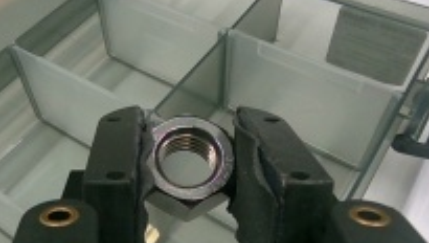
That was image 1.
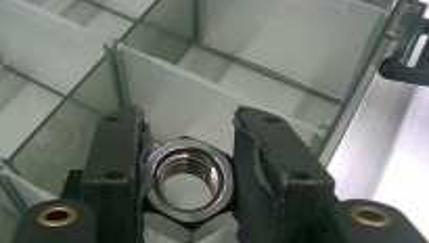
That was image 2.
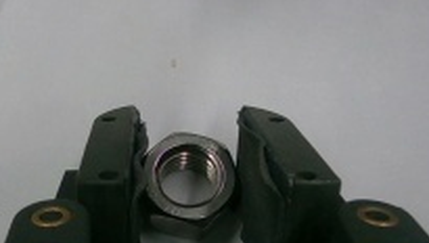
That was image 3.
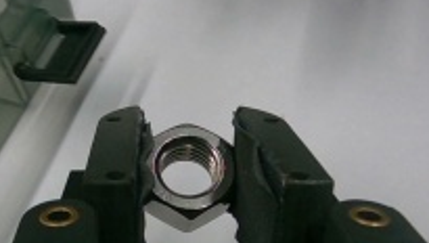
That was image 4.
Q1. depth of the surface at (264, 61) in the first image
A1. approximately 0.172 m

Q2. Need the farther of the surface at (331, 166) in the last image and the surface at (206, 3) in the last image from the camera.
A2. the surface at (206, 3) in the last image

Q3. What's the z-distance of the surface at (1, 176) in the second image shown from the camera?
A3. approximately 0.104 m

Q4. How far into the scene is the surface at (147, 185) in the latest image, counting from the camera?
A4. approximately 0.093 m

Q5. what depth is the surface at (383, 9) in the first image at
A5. approximately 0.191 m

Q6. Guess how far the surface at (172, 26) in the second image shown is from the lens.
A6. approximately 0.161 m

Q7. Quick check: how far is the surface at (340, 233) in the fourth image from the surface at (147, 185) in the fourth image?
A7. approximately 0.039 m

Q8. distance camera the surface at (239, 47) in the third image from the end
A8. approximately 0.180 m

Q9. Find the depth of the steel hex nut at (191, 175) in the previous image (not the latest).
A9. approximately 0.104 m

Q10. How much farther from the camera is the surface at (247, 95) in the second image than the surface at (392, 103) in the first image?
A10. 0.024 m

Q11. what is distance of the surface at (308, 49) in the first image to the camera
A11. approximately 0.219 m

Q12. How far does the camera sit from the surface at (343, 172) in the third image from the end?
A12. approximately 0.158 m

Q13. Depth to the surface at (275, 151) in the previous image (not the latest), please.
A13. approximately 0.086 m

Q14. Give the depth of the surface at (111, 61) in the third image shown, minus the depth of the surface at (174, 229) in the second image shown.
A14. 0.034 m

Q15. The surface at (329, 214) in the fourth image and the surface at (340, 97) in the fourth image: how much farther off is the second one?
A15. approximately 0.106 m

